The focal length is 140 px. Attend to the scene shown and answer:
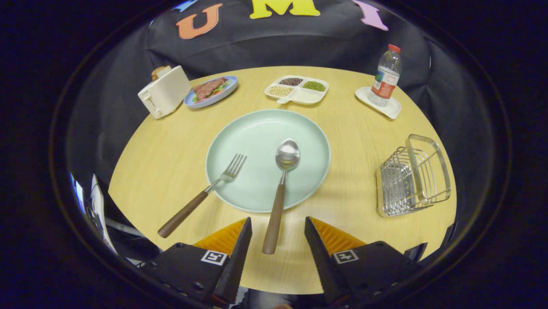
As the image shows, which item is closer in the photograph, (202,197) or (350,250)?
(350,250)

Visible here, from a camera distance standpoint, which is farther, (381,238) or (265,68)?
(265,68)

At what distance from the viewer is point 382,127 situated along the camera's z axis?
0.871 ft

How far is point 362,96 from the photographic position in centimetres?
32.7

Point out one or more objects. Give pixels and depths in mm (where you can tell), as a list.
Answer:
- pale green plate (260, 131): 281 mm
- spoon (280, 193): 181 mm
- round wooden table (357, 127): 272 mm
- cream toaster (165, 91)
- water bottle (386, 73)
- wire cutlery holder (412, 175)

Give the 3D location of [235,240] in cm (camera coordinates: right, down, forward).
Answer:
(-3.3, 8.0, 9.4)

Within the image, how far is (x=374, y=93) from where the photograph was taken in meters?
0.281

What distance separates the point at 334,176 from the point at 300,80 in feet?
1.206

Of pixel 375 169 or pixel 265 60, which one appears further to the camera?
pixel 265 60

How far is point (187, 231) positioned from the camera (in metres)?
0.177

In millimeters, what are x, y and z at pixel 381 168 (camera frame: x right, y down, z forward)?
(176, 25, 185)

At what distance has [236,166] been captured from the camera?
240mm

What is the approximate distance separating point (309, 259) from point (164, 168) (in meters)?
0.356

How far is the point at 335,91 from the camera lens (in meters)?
0.366

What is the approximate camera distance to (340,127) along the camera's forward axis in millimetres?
276

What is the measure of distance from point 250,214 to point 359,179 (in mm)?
185

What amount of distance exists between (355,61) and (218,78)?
692 mm

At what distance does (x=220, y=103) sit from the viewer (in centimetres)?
38.9
